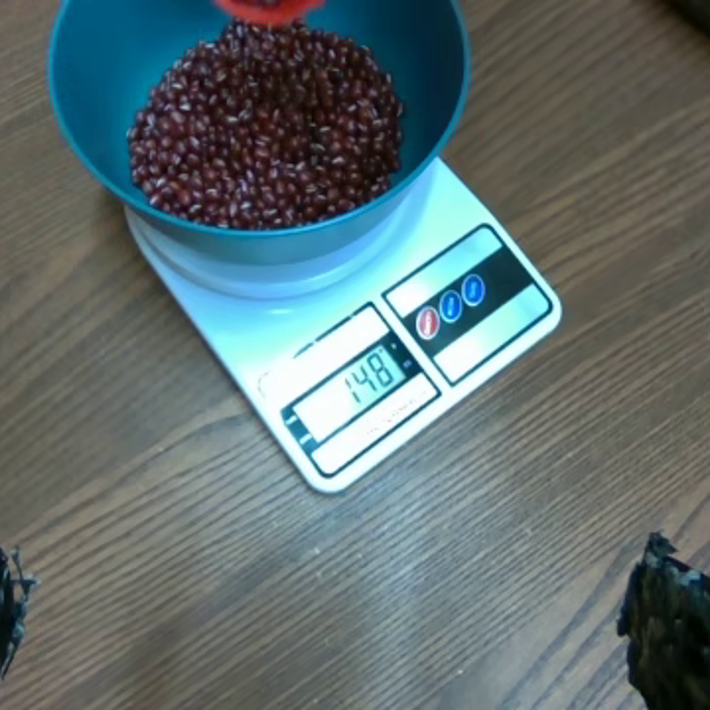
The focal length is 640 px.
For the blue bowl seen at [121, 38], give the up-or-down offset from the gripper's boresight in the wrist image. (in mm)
up 75
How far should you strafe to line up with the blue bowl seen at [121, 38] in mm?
left 93
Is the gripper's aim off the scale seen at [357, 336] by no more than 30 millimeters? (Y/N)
N
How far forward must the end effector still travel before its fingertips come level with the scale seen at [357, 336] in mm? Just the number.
206
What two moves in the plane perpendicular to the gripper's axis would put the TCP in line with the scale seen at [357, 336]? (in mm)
right 14 / down 52
